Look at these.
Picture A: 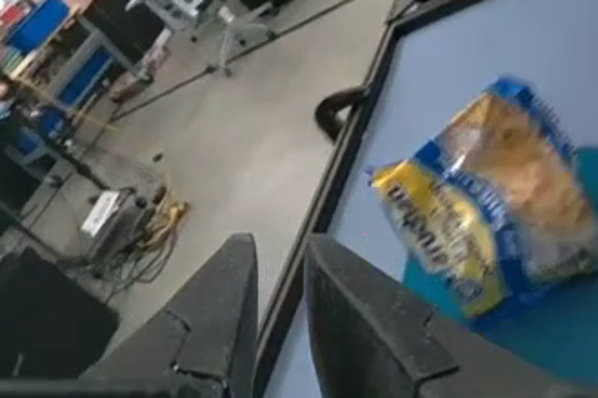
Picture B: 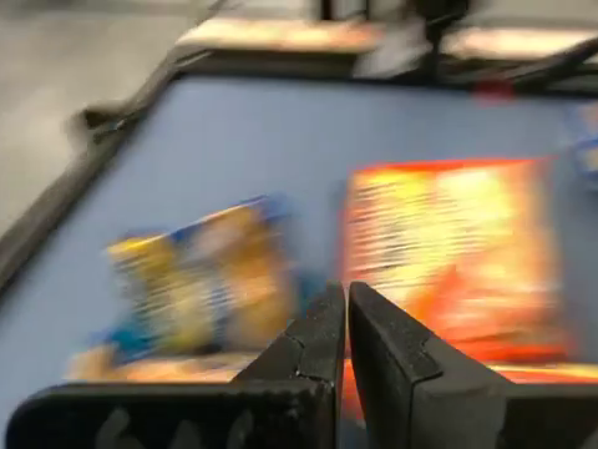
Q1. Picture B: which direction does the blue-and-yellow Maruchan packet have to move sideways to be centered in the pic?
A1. right

